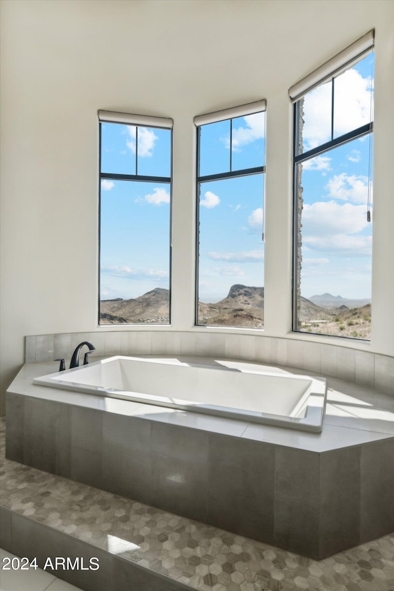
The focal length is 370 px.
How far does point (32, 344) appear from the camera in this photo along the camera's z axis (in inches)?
125

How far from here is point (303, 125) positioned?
3076 mm

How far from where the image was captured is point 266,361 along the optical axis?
3.17m

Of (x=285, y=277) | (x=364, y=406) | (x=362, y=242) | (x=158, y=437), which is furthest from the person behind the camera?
(x=285, y=277)

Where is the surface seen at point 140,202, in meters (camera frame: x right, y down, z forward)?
(-0.57, -0.93, 3.65)

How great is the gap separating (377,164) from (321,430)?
5.62 feet

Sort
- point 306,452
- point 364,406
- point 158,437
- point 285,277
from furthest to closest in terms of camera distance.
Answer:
point 285,277
point 364,406
point 158,437
point 306,452

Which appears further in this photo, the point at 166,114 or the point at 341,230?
the point at 166,114

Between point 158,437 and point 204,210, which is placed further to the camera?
point 204,210

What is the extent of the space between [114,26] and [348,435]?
3.21 m

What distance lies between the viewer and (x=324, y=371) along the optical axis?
2.75 meters

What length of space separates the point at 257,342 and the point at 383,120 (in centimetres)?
189

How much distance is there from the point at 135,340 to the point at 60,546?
2081 mm

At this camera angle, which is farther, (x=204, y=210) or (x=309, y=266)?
(x=204, y=210)

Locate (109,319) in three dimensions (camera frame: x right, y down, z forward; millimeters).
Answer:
(-854, 238, 3602)

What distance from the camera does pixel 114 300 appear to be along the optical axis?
360 centimetres

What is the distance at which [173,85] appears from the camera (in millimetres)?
3404

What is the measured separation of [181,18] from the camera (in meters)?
2.77

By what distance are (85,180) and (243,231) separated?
155 cm

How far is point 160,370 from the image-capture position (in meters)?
2.94

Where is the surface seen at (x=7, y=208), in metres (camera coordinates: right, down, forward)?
(-1.58, -0.73, 3.06)

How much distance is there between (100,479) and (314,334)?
1.92 meters

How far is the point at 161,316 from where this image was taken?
365 centimetres
